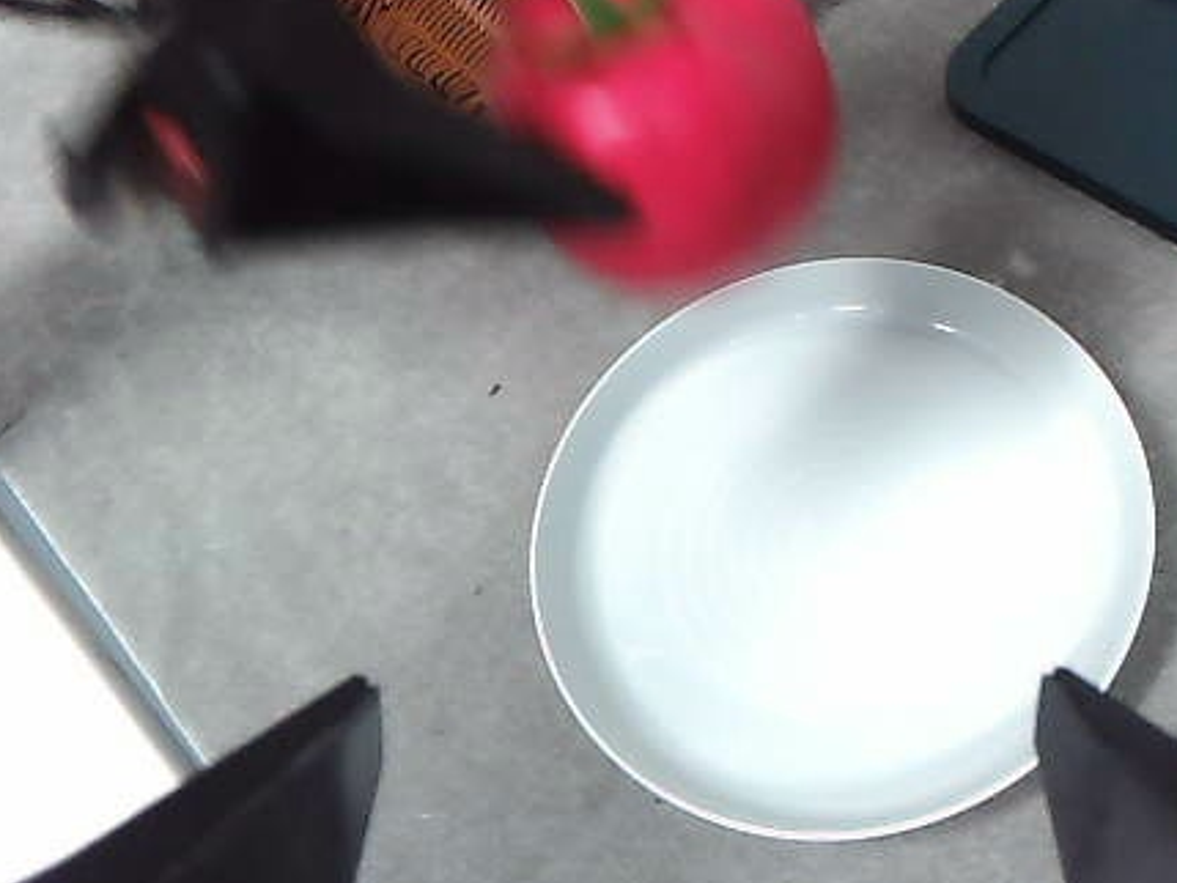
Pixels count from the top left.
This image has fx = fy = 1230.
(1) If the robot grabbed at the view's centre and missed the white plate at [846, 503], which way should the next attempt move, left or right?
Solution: right
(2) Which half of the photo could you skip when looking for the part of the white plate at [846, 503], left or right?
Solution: left
